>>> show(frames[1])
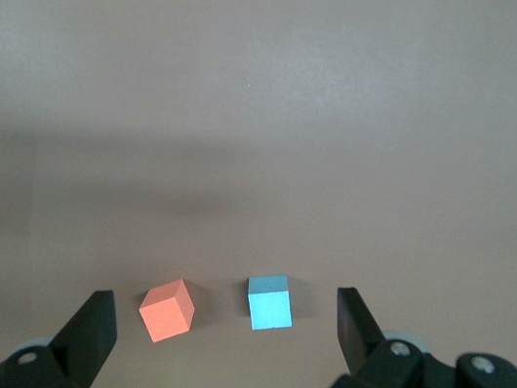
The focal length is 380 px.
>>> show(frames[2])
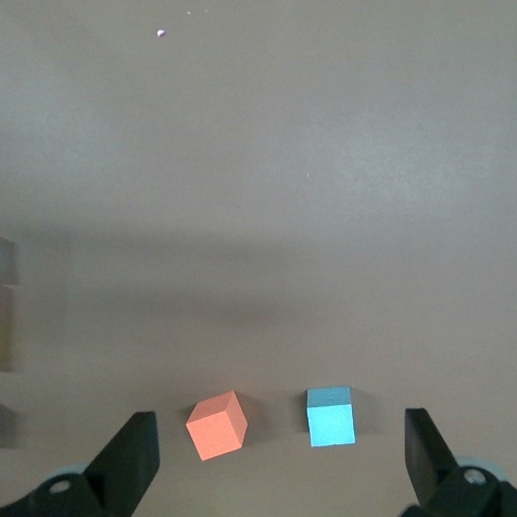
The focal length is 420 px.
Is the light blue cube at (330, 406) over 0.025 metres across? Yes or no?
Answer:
Yes
